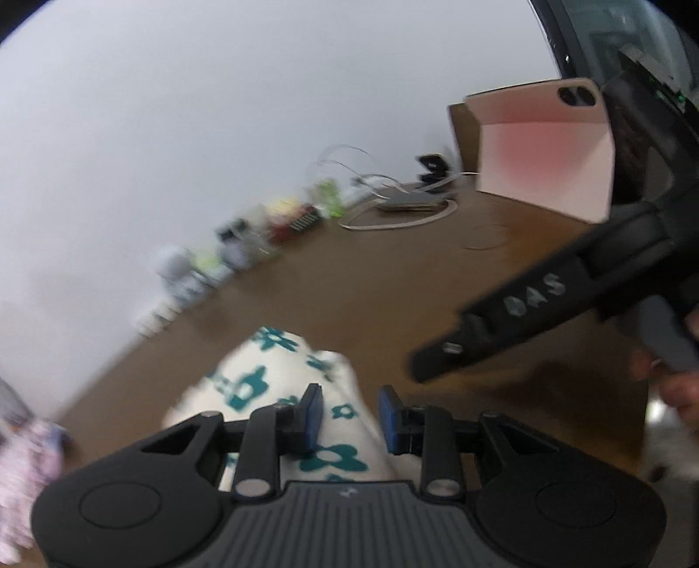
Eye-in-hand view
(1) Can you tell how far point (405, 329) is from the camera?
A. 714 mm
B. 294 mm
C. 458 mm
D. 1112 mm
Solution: B.
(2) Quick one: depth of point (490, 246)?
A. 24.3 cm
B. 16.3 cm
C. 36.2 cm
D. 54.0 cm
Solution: C.
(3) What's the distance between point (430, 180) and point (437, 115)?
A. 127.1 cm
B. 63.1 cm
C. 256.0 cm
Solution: B.
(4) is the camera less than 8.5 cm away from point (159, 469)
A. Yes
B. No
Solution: A.
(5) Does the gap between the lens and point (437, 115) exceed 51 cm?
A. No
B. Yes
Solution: B.
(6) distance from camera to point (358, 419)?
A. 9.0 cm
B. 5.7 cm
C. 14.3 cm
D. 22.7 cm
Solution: C.
